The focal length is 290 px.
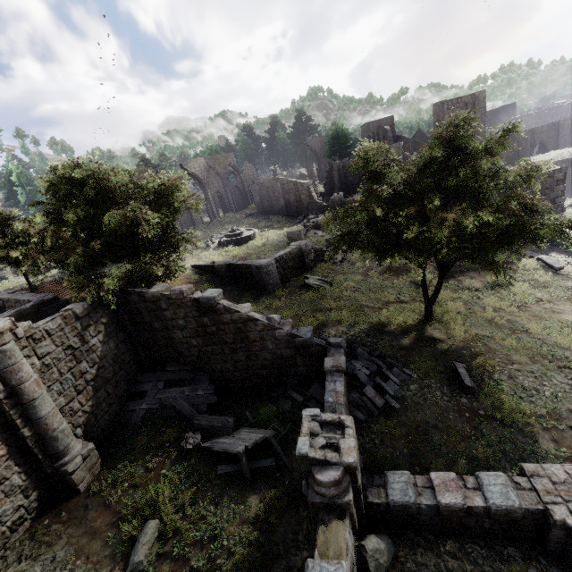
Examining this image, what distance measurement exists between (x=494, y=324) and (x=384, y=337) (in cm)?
558

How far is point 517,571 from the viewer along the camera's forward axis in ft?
21.0

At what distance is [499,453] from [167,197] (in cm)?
1673

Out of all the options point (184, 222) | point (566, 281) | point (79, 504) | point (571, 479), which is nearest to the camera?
point (571, 479)

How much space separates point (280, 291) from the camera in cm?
2183

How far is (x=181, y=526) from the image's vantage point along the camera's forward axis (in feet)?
26.3

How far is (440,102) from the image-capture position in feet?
121

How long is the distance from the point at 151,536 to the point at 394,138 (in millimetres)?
55305

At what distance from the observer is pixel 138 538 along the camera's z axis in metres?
7.57

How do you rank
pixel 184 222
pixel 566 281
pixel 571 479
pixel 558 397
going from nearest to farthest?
1. pixel 571 479
2. pixel 558 397
3. pixel 566 281
4. pixel 184 222

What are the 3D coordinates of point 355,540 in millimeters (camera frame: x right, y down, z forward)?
(1745, 6408, 7207)

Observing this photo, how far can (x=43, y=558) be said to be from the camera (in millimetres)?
7699

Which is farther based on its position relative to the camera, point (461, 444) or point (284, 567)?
point (461, 444)

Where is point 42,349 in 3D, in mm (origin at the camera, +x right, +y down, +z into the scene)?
(-8090, 2093, 9500)

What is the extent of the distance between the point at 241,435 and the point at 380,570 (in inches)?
209

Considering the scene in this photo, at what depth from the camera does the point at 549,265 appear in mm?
17750

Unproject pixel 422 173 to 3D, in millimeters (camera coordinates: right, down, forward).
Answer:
(6065, -4991, 12727)

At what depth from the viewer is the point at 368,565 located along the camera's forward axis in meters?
6.51

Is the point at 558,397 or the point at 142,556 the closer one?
the point at 142,556

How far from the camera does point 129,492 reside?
29.9ft

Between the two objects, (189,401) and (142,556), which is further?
(189,401)

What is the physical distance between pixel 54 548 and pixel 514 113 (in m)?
99.0

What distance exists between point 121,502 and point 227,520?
11.6 ft
